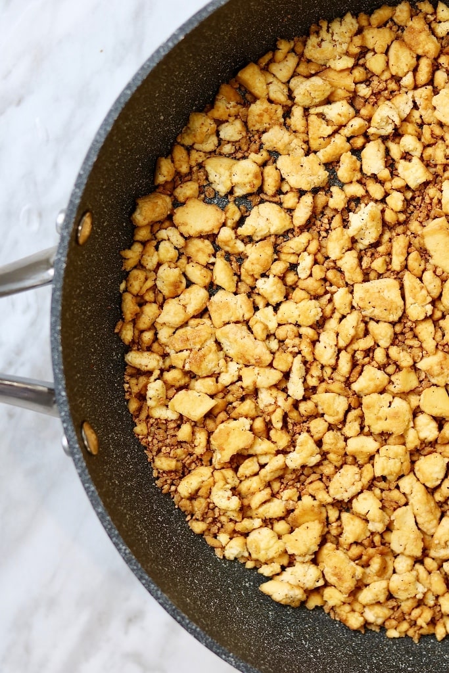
the crumbled tofu at pixel (421, 503) depth estimate: 0.418 m
the surface at (313, 518) depth: 0.420 m
the surface at (366, 535) observed depth: 0.422 m
camera range to the surface at (345, 240): 0.420 m
